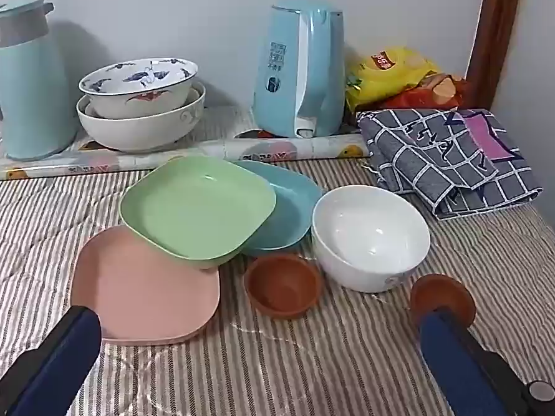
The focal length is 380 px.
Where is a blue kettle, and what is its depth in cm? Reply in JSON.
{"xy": [301, 70], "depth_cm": 50.8}
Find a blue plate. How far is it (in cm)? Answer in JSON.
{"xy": [287, 209], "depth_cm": 45.9}
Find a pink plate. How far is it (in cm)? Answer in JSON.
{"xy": [146, 293], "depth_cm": 35.7}
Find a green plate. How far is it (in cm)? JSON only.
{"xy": [196, 209], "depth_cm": 41.0}
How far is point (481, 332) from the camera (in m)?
0.338
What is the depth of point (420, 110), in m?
0.541
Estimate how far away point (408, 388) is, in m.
0.294
